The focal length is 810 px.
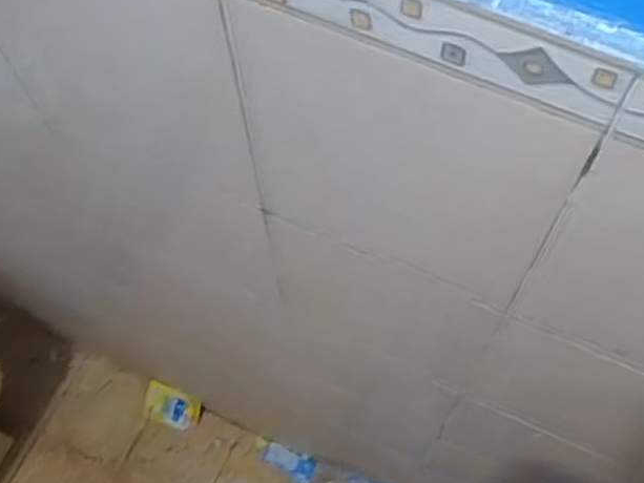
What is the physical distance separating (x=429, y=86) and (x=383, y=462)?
31.92 inches

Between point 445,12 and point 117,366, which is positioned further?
point 117,366

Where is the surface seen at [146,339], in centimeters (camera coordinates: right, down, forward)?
(-40.3, 22.6, 185.4)

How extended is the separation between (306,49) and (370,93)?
16.5 centimetres

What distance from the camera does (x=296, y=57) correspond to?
5.693 ft

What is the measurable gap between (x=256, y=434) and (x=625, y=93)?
5.068 ft

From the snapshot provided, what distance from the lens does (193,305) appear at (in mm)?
1862

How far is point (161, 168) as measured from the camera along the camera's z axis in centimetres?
184.5

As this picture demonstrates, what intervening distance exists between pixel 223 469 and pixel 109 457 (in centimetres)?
24.9

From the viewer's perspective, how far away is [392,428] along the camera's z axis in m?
1.724

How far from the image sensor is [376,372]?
1.768 m

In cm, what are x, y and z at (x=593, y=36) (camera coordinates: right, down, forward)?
(10.7, -8.1, 32.0)

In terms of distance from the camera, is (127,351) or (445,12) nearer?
(445,12)

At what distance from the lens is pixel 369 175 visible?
71.13 inches

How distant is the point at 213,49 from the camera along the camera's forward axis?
1.713 meters

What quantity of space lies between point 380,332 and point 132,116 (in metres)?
0.725

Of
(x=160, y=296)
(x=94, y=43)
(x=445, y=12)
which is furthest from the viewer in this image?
(x=160, y=296)

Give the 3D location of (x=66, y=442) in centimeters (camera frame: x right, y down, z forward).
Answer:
(-55.5, 43.7, 174.9)

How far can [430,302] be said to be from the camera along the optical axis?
1.729 metres

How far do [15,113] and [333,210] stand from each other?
27.57 inches

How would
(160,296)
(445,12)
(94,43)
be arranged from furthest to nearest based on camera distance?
(160,296) > (94,43) > (445,12)

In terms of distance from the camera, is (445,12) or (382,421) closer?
(445,12)

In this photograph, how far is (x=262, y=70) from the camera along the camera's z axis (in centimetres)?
174.6
